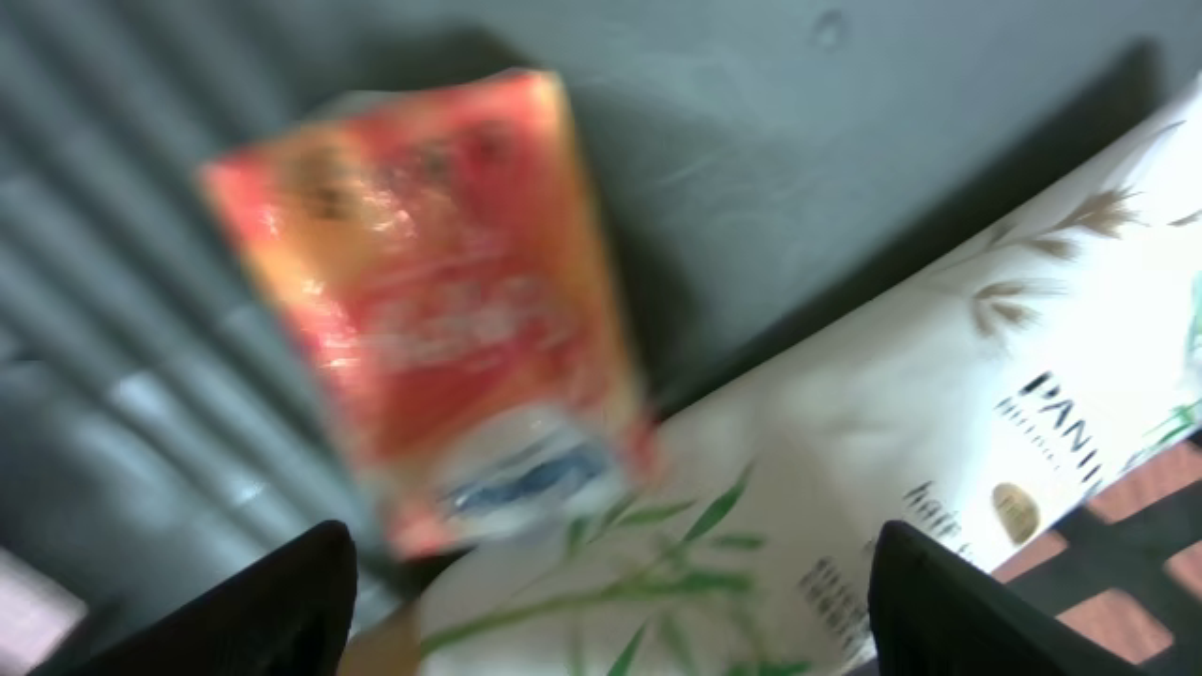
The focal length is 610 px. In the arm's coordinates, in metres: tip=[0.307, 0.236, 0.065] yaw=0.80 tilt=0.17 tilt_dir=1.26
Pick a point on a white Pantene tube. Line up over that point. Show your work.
White Pantene tube: at (996, 387)
Spot straight below the gripper: (582, 484)
Offset right in the image ≈ 0.070 m
Offset up in the image ≈ 0.022 m
Image right, in the arm's axes = (cos(yaw), sin(yaw)) = (cos(0.80), sin(0.80)) = (0.697, 0.717)
Image up, in the arm's axes = (-sin(yaw), cos(yaw)) = (-0.717, 0.697)
Move = offset right × image right + offset up × image up = 0.070 × (0.697, 0.717) + 0.022 × (-0.717, 0.697) = (0.033, 0.066) m
New position = tip + move = (0.307, 0.236) + (0.033, 0.066) = (0.340, 0.302) m
Length of the move = √(0.033² + 0.066²) = 0.074 m
Lined up before the move (within 0.02 m)? 0.074 ≥ 0.02, so no
